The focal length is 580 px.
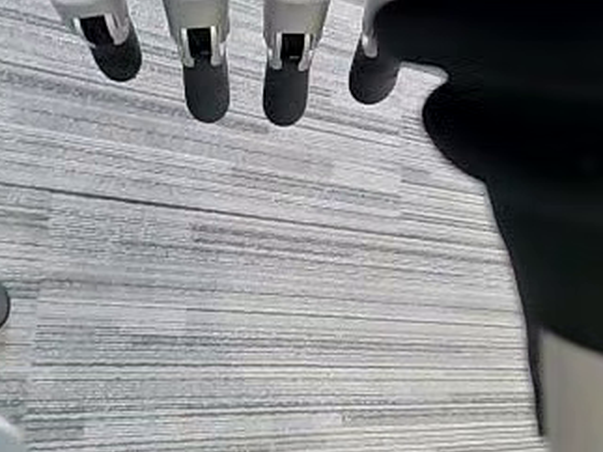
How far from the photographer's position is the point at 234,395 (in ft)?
1.943

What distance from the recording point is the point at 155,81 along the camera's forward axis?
0.553 m

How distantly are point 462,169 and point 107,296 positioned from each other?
50.1 centimetres

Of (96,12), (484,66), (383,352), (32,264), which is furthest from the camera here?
(383,352)

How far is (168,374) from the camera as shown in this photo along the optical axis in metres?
0.557

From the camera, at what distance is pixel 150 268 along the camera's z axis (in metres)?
0.548

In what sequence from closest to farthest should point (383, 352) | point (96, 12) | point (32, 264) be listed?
point (96, 12) → point (32, 264) → point (383, 352)

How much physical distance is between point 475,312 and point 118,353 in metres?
0.461

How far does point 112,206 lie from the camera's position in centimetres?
53.5

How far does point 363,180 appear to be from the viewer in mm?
685

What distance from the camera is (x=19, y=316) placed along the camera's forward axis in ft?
1.614

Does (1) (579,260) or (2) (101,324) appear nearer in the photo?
(1) (579,260)

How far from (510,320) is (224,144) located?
1.546 ft

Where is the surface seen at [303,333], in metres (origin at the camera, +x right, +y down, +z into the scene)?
(0.002, 0.115, 0.637)

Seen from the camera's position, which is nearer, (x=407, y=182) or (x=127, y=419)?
(x=127, y=419)

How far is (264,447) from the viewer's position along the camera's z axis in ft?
1.994

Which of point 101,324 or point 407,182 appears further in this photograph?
point 407,182

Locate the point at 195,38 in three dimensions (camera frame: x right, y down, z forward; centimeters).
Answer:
(-2.9, -5.1, 15.4)

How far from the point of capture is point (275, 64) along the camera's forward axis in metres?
0.170

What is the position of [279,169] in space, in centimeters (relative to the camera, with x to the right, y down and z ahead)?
(-2.4, -6.2, 62.4)

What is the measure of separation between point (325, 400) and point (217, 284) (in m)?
0.182

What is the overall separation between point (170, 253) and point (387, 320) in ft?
0.913

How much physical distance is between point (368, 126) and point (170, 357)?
34.6 centimetres
